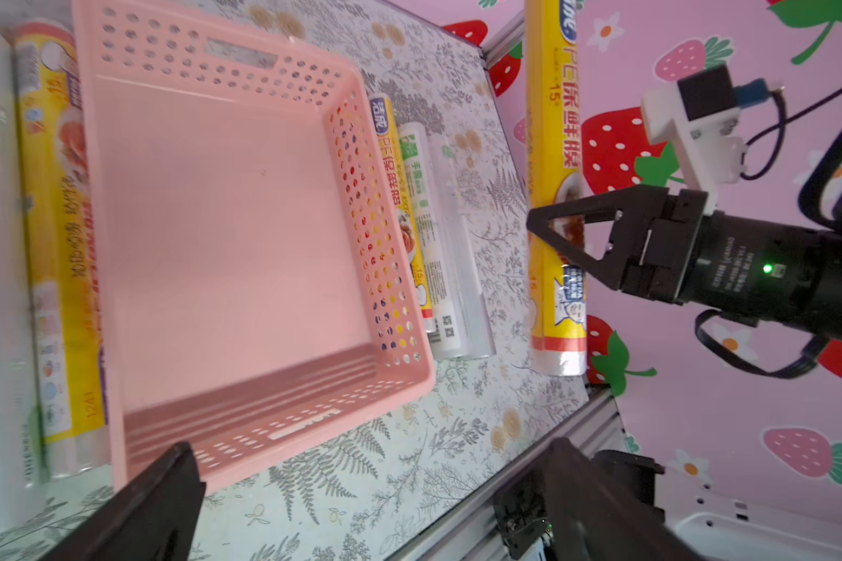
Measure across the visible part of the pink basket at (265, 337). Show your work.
True span: about 34.3 cm
Edge pixels: (239, 25), (277, 463)
Span in pixels = sqrt((277 - 239)^2 + (463 - 25)^2) = 440 px
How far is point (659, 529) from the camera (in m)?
0.064
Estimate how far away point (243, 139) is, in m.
0.390
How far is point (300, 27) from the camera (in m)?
0.489
